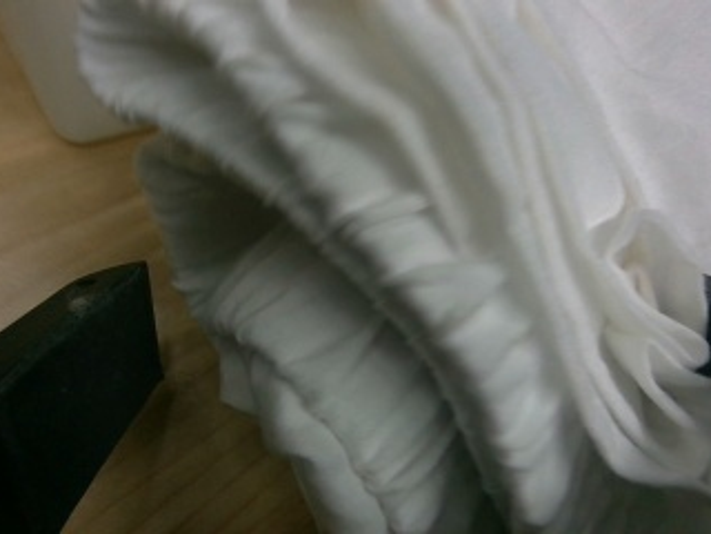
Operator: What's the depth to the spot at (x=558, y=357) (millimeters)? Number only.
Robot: 58
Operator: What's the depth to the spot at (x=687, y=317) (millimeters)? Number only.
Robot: 74
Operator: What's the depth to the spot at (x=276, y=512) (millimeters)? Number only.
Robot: 96
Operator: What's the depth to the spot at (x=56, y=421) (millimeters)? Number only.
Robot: 62
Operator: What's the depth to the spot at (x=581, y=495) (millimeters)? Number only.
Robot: 61
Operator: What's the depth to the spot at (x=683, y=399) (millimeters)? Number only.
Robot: 65
